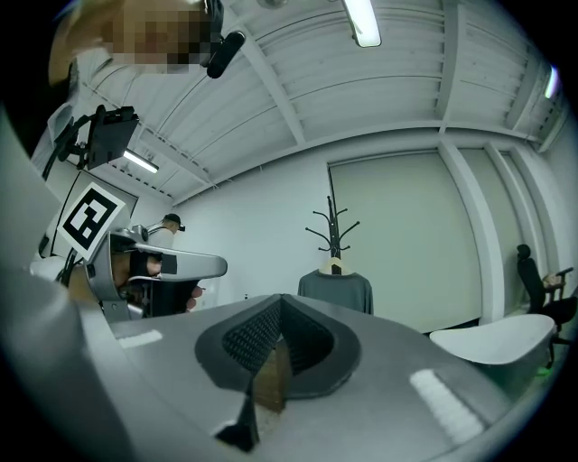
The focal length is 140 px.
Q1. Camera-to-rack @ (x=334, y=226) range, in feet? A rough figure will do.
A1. 3 ft

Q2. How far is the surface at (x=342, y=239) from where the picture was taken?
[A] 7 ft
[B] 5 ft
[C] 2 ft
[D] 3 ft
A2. [B]

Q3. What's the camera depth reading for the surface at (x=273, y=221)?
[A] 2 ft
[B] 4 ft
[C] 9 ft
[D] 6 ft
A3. [D]

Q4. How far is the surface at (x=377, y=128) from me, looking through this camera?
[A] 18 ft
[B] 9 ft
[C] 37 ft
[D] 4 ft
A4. [D]

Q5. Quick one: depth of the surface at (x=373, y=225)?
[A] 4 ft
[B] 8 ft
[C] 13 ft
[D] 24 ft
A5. [A]

